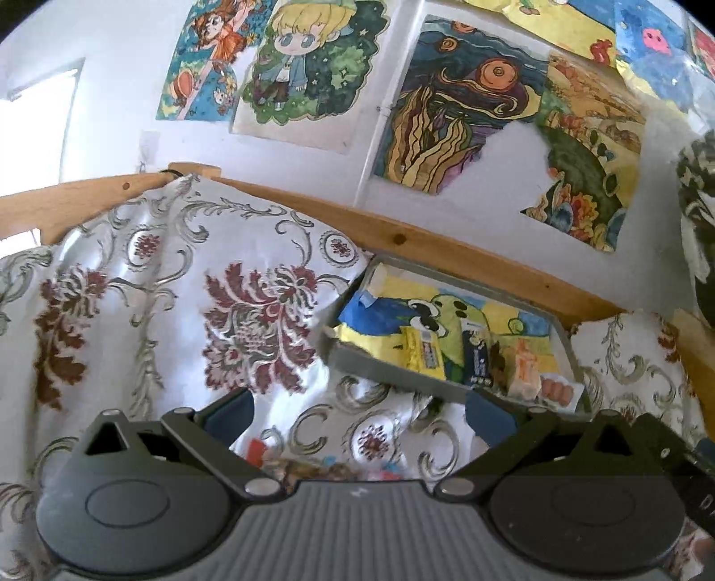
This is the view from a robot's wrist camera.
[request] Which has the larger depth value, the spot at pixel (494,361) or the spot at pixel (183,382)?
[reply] The spot at pixel (494,361).
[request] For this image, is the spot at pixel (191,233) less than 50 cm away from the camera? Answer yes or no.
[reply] Yes.
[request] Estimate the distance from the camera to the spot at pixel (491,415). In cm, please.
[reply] Approx. 11.0 cm.
